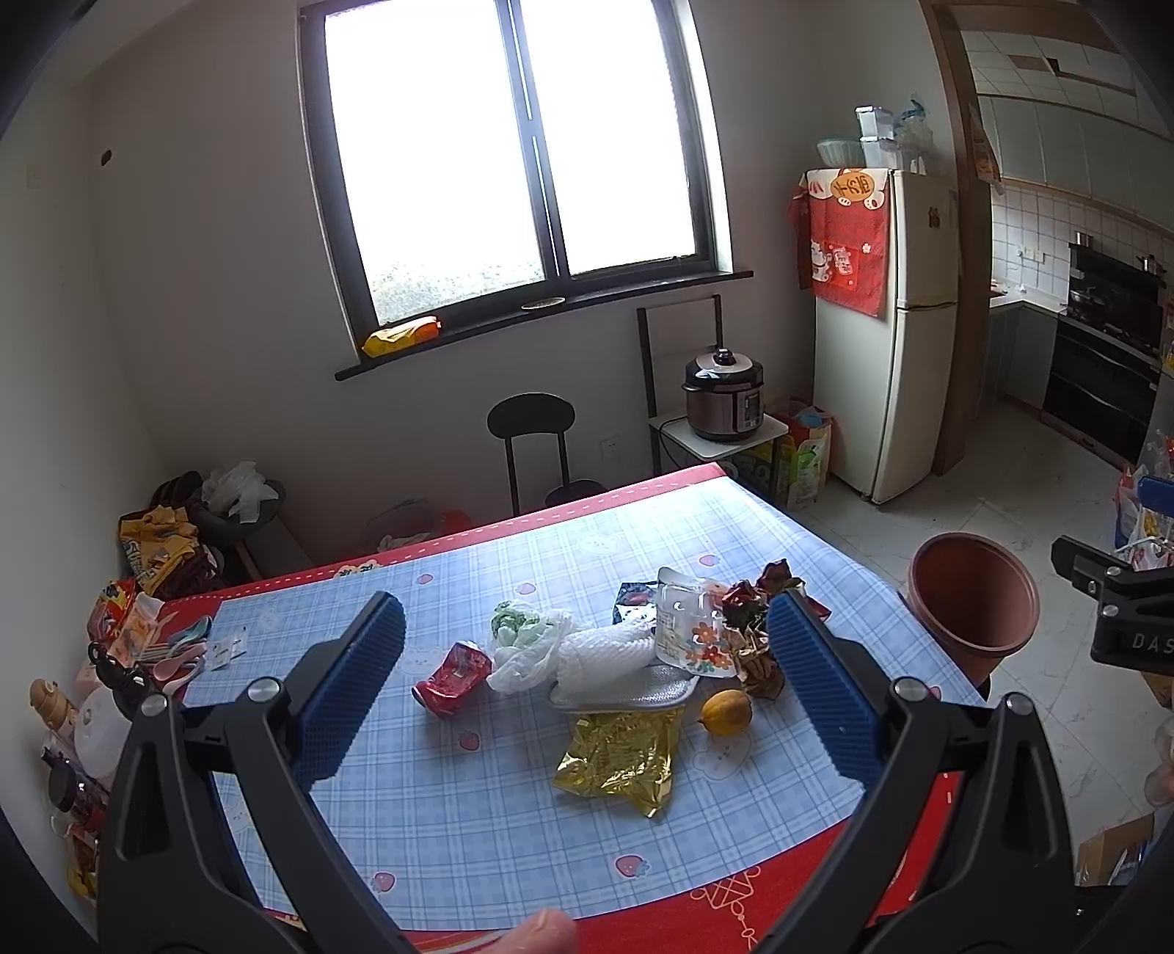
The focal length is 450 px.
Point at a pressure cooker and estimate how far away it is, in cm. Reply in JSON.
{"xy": [723, 382], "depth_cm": 137.4}
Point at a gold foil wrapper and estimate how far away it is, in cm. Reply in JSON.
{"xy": [617, 753], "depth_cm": 39.4}
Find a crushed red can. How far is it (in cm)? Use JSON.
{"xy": [467, 667], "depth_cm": 49.2}
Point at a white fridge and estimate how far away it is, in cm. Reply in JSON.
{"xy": [882, 372], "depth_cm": 143.4}
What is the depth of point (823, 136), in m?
1.437
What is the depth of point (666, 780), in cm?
36.2
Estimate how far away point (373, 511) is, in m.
1.487
